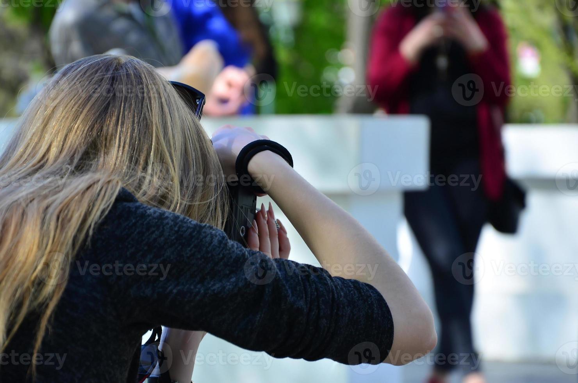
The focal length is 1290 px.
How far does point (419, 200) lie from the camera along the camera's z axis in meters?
6.96

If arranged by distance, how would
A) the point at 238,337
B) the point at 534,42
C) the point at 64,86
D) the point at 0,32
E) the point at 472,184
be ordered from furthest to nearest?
the point at 0,32 > the point at 534,42 > the point at 472,184 > the point at 64,86 > the point at 238,337

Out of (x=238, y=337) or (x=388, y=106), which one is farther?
(x=388, y=106)

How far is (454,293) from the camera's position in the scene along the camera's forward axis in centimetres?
685

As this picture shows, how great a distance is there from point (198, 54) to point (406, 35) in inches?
62.3

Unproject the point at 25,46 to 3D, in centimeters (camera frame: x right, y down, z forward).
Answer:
(-552, -304, 2708)

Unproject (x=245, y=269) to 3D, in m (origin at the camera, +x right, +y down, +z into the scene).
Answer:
(-0.07, 0.13, 2.17)

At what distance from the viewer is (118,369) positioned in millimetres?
2207

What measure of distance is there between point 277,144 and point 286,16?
71.6ft

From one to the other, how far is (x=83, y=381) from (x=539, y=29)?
57.9ft

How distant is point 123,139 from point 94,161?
0.24 feet

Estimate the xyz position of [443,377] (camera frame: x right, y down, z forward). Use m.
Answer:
(0.80, 0.97, 6.73)

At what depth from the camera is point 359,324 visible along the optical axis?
228 centimetres

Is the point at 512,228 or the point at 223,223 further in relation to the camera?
the point at 512,228

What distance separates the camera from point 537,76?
24.7 metres

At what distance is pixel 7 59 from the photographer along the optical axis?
27891mm

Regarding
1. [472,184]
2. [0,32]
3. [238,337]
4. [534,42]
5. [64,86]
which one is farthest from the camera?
[0,32]

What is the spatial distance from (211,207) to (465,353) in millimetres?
4244

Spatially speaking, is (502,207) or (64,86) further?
(502,207)

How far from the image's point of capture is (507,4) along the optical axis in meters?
18.3

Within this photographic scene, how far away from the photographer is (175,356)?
127 inches

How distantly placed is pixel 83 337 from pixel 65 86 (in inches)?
26.7

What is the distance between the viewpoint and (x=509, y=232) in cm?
699
